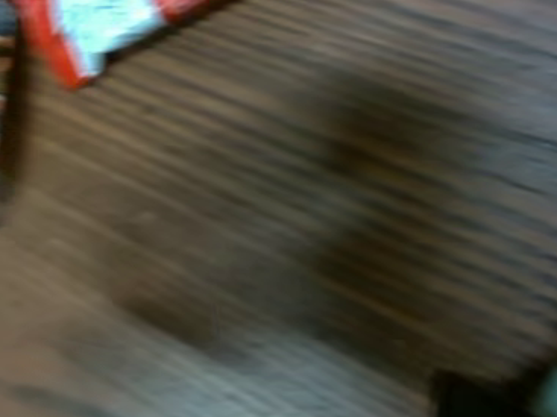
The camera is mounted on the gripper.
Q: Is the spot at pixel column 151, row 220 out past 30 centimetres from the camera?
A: no
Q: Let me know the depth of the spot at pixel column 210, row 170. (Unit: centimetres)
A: ~11.2 centimetres
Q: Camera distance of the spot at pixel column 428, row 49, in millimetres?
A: ~100 millimetres
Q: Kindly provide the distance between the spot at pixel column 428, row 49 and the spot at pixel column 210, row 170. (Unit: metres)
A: ~0.050 metres
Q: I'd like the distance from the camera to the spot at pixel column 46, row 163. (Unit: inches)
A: ~4.8 inches
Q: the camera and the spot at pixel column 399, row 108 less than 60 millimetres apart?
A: no
